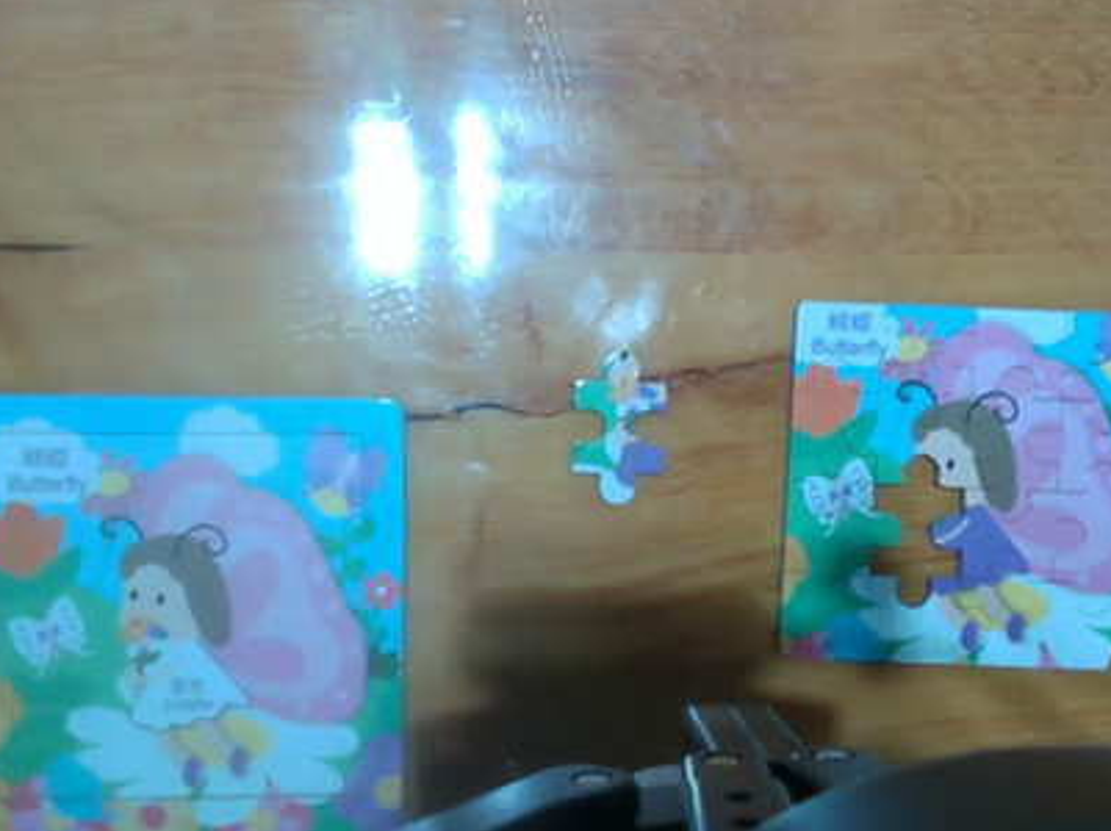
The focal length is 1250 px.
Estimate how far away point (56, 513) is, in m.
0.415
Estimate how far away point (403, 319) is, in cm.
41.7
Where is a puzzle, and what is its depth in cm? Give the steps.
Location: (1004, 391)
Opposite edges: (958, 663), (976, 309)
Size in pixels = sqrt((976 - 958)^2 + (663 - 309)^2) = 354 px
True size ≈ 12.0 cm
Distance from the camera = focal length * true size / size in pixels = 1250 * 12.0 / 354 = 42.4 cm
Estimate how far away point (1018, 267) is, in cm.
42.3
